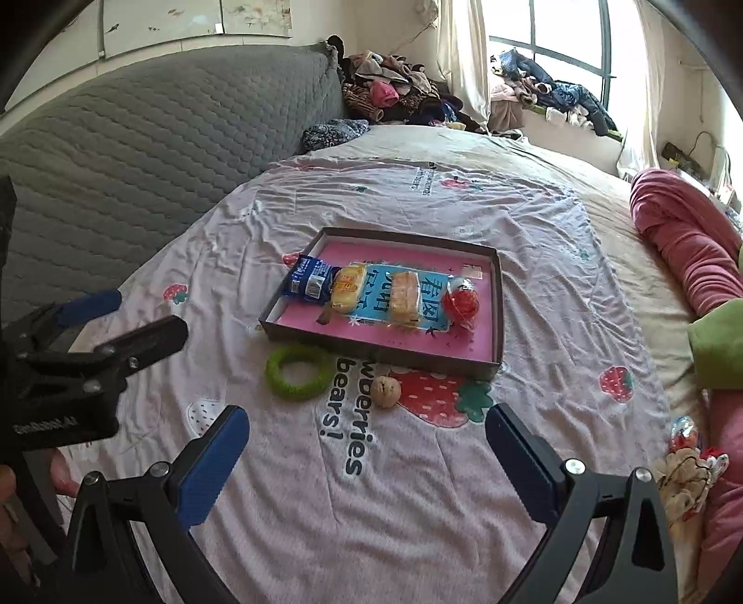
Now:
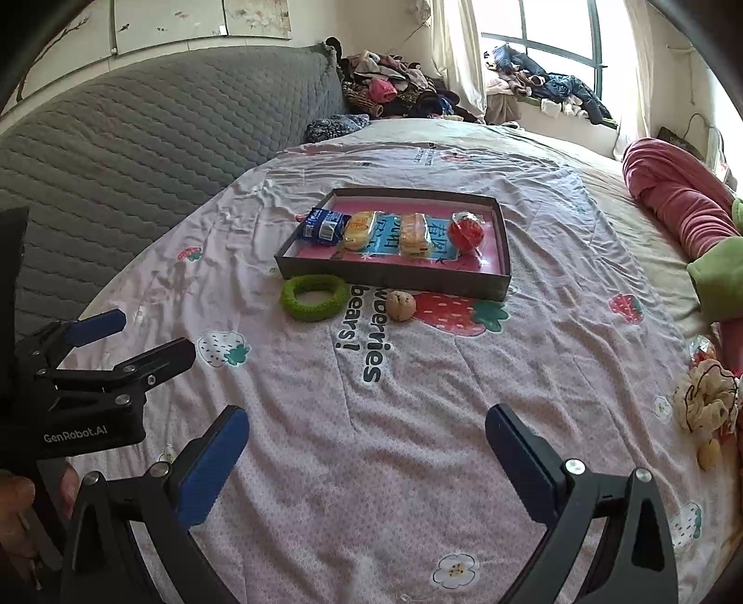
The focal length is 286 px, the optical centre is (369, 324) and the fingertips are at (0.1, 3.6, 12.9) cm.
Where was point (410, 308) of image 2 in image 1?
[395, 396]
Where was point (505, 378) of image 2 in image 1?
[479, 477]
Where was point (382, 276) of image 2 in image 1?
[370, 351]
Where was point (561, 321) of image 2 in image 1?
[546, 408]
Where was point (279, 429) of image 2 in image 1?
[270, 514]
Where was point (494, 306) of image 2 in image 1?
[480, 391]
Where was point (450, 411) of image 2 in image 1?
[424, 510]
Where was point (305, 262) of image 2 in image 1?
[290, 330]
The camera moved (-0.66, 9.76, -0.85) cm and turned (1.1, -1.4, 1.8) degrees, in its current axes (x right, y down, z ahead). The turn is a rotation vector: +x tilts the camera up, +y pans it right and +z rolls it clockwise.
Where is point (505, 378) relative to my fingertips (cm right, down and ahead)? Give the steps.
Match in image 1: (479, 477)
Lens distortion: too large to triangulate
Depth ≈ 23.3 cm
Right of the camera ≈ 12.3 cm
Down from the camera ≈ 4.9 cm
Offset = (right, down, depth) - fingertips = (12.3, 4.9, 23.3) - (0.1, 3.6, 12.9) = (12.2, 1.3, 10.4) cm
Between the fingers? no
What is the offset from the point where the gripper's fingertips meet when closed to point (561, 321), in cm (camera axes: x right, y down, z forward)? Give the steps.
Match in image 1: (546, 408)
Lens distortion: too large to triangulate
Depth ≈ 26.9 cm
Right of the camera ≈ 21.6 cm
Down from the camera ≈ -0.4 cm
Offset = (right, down, depth) - fingertips = (21.6, -0.4, 26.9) - (0.1, 3.6, 12.9) = (21.5, -4.0, 14.0) cm
Between the fingers? no
